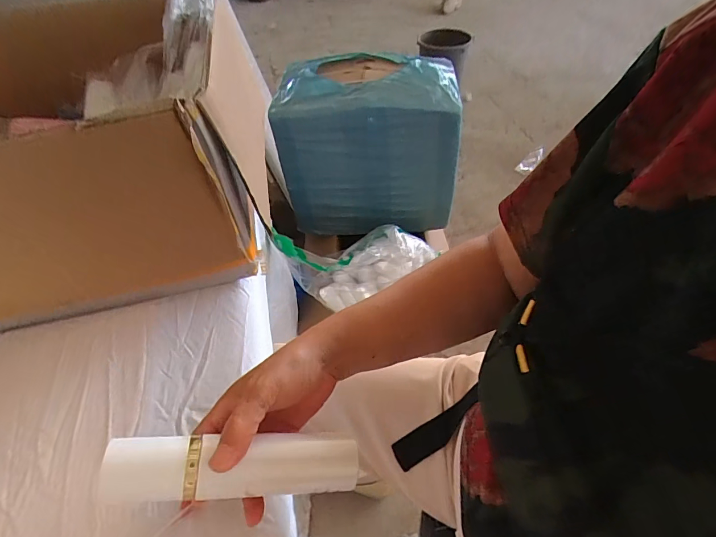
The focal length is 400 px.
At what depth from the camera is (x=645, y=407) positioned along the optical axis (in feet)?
0.640

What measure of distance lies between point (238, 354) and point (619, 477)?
0.338 metres

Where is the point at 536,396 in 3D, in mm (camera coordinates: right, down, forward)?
(106, 76, 236)

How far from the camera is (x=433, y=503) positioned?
1.490ft

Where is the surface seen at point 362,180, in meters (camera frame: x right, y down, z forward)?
(0.012, -0.217, 0.974)

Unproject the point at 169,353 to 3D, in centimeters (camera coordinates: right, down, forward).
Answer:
(-19.6, 8.8, 41.4)

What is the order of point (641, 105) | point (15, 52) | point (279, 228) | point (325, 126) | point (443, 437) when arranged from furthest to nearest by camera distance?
point (279, 228) → point (325, 126) → point (15, 52) → point (443, 437) → point (641, 105)

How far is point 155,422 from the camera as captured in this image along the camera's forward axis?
36.7 centimetres

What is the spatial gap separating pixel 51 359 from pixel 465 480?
42.2 cm

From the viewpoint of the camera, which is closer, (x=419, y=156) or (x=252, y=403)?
(x=252, y=403)

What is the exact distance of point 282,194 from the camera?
42.56 inches

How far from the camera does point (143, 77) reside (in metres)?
0.488

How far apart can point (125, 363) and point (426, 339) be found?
30.2 cm

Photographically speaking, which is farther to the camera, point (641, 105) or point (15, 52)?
point (15, 52)

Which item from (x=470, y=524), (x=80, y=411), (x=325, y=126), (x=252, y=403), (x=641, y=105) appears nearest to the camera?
(x=641, y=105)

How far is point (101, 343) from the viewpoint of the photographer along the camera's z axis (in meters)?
0.417

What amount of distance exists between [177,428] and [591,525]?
1.082 feet

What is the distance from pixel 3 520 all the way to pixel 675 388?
47.7cm

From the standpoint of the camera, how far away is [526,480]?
0.233 meters

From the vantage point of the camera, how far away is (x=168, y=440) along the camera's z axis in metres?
0.278

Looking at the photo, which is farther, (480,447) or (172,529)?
(480,447)

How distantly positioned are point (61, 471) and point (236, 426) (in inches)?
7.70

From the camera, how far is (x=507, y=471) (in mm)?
251
